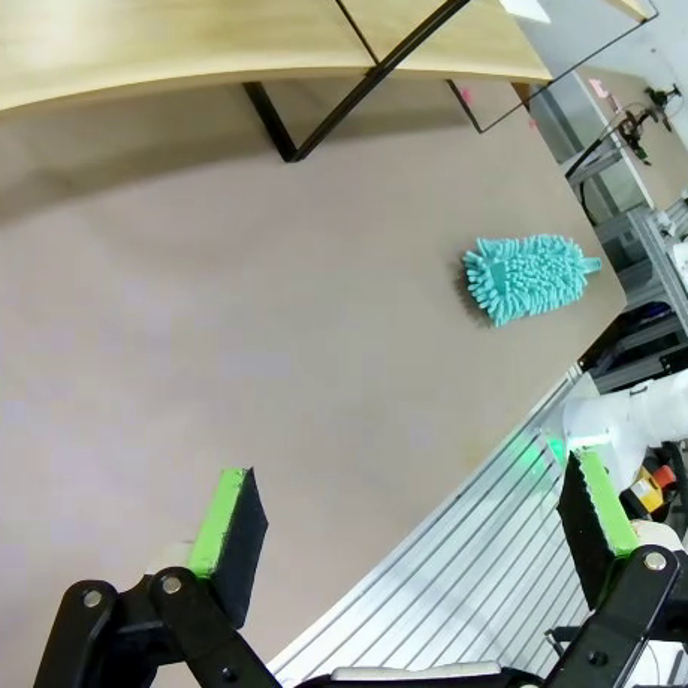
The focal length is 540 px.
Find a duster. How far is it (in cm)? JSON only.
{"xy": [525, 277], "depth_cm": 72.4}
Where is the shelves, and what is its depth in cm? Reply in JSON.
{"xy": [156, 29], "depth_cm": 30.3}
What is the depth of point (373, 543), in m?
0.483
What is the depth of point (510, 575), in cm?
78.0
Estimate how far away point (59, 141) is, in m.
0.391
